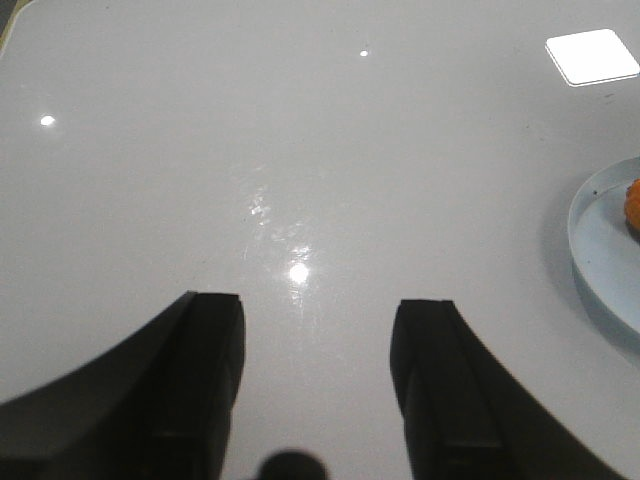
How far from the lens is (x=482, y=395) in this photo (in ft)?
0.267

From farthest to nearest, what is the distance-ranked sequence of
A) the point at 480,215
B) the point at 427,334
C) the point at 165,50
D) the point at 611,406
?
the point at 165,50 → the point at 480,215 → the point at 611,406 → the point at 427,334

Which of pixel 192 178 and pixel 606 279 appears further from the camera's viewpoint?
pixel 192 178

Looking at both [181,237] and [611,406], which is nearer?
[611,406]

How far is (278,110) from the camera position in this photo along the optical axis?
529mm

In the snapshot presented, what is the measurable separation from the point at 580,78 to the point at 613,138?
85mm

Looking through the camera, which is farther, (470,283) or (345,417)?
(470,283)

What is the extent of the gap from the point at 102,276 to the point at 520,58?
1.558ft

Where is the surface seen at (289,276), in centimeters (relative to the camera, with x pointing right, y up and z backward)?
(-2.6, -4.9, -40.8)

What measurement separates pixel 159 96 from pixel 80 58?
5.86 inches

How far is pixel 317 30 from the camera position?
23.86 inches

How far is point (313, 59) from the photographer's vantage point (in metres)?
0.574

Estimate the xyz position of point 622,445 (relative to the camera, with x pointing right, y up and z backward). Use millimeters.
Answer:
(191, -144, -312)

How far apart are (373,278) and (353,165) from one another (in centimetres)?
12.5

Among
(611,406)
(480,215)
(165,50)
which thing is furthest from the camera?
(165,50)

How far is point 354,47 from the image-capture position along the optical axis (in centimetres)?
57.8

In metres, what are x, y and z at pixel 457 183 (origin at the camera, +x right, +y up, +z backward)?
(0.124, 0.031, -0.446)

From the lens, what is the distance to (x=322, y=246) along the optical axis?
42.2 centimetres

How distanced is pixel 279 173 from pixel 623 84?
355 millimetres

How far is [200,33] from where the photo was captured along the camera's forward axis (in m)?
0.630

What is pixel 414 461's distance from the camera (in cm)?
9.0

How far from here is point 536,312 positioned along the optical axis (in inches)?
14.49
